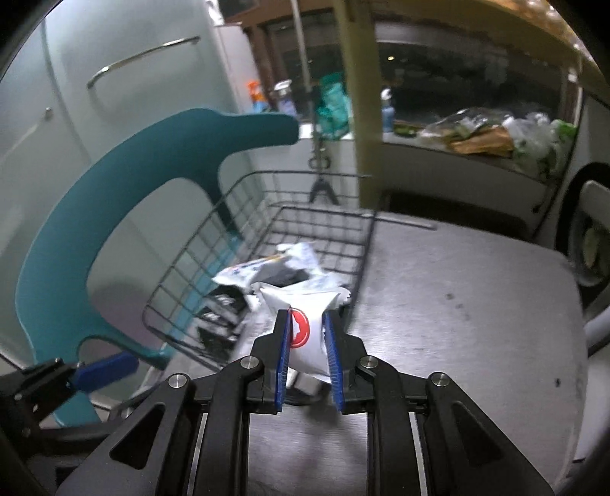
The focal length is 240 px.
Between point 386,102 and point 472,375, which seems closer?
point 472,375

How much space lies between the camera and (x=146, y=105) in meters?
0.516

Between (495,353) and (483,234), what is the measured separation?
0.225 meters

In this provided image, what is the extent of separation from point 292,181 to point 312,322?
1.032 meters

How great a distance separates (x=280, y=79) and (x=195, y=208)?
2.333 ft

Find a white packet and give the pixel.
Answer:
(305,309)

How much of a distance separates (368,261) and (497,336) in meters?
0.237

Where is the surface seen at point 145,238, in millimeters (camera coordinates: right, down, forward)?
(-552, -69, 688)

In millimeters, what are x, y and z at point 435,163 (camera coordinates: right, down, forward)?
(494, -356, 743)

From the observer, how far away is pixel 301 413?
235mm

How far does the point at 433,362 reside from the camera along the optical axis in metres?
0.243

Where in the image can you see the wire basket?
[244,229]

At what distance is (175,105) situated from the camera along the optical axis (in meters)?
0.616

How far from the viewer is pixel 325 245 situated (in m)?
0.396

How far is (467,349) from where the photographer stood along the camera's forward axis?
239 millimetres

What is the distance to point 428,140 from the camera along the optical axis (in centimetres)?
74.1

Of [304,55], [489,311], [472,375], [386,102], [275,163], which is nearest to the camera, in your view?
[472,375]

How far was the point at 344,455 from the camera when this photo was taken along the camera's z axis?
19.3 centimetres

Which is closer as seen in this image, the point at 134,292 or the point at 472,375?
the point at 472,375
